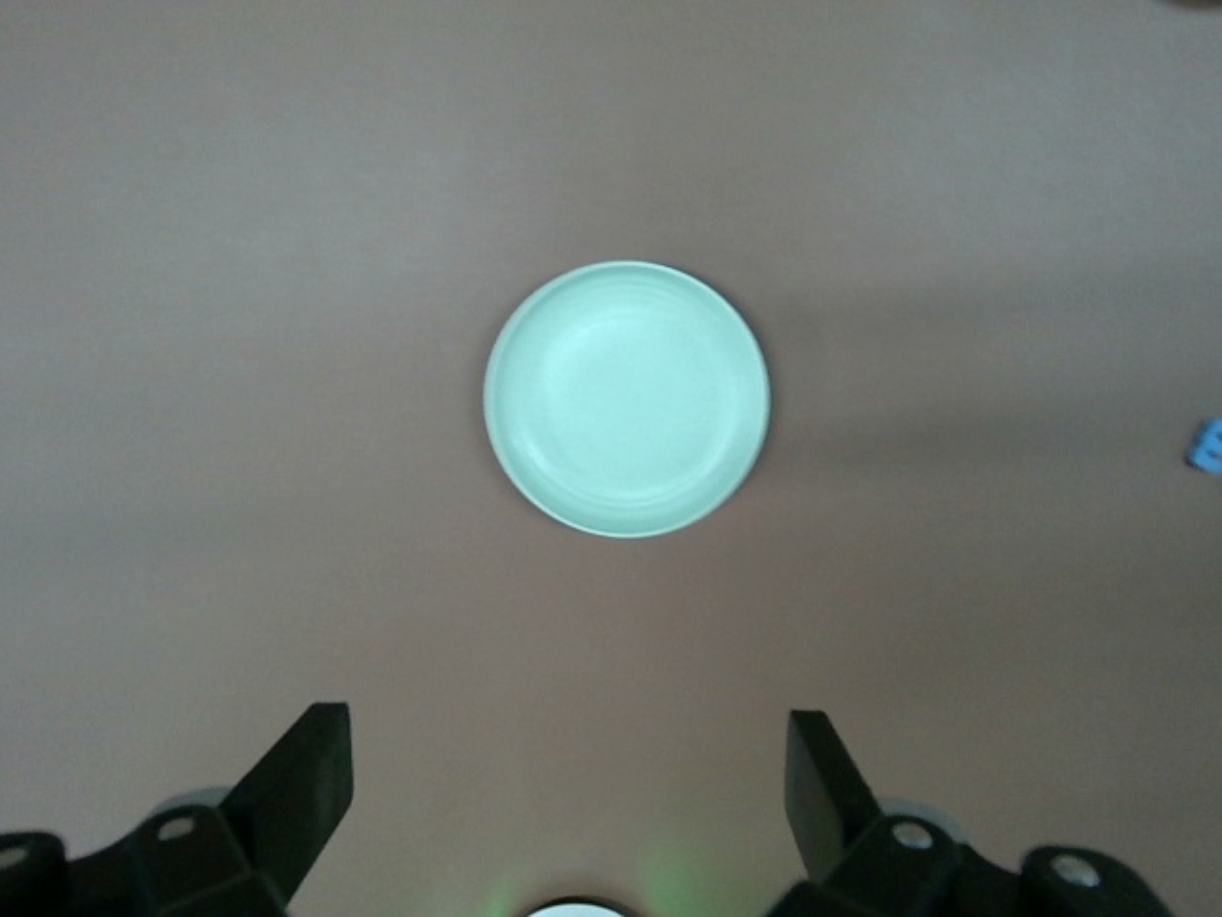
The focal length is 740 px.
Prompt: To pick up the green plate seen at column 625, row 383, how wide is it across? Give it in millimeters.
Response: approx. 201 millimeters

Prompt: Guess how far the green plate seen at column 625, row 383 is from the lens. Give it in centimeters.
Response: approx. 54.6 centimeters

